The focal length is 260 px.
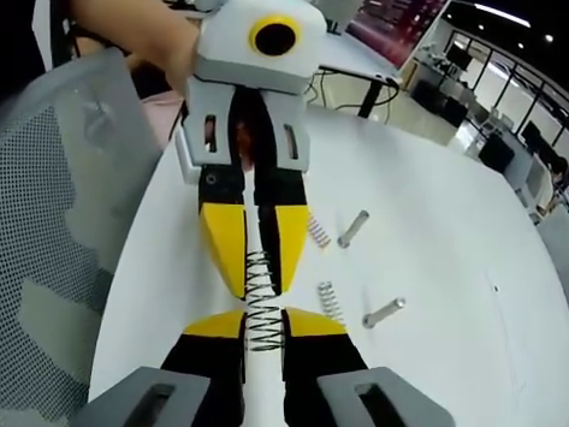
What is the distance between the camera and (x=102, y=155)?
8.79 inches

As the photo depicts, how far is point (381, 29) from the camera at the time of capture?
0.464 m

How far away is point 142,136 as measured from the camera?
29.3cm

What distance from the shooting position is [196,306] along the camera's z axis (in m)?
0.213

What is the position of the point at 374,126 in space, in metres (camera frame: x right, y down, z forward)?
(0.240, -0.221, 0.611)

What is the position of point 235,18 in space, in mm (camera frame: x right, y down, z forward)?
(-22, -99, 100)

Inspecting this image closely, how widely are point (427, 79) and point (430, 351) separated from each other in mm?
5426

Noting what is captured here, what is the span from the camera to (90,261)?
0.205 meters

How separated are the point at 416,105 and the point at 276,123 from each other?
530.1 cm

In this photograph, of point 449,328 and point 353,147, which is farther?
point 353,147

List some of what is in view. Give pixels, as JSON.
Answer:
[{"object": "mesh chair", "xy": [18, 265]}]

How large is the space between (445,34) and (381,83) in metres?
6.290

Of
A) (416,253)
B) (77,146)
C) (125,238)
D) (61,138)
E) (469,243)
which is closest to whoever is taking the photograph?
(61,138)

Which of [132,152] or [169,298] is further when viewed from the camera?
[132,152]

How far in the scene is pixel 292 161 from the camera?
5.90 inches

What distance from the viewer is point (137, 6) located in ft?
0.492

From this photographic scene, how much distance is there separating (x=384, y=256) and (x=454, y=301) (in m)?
0.141

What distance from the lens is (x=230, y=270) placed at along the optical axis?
4.64 inches
